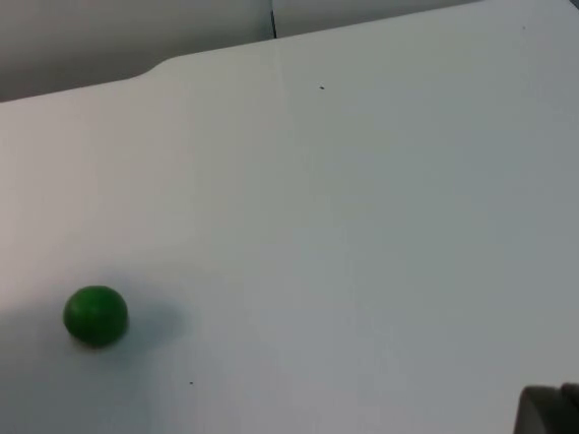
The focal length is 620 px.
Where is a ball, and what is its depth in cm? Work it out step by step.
Pixel: (97, 316)
Edge pixels: (95, 286), (95, 349)
Apparent span = 349 - 286 = 63 px
Actual span ≈ 4.8 cm
Depth = focal length · actual span / apparent span = 620 · 4.8 / 63 = 47.2 cm
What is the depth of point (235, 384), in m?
0.441
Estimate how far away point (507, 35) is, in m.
0.711
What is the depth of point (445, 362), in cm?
43.9
